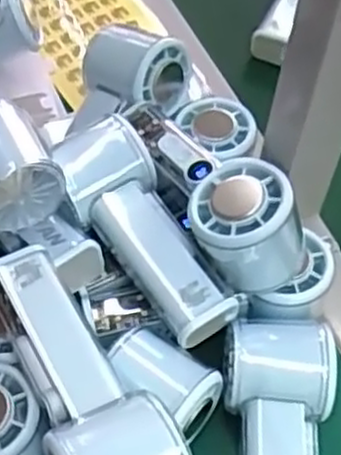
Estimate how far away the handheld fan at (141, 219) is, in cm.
45.0
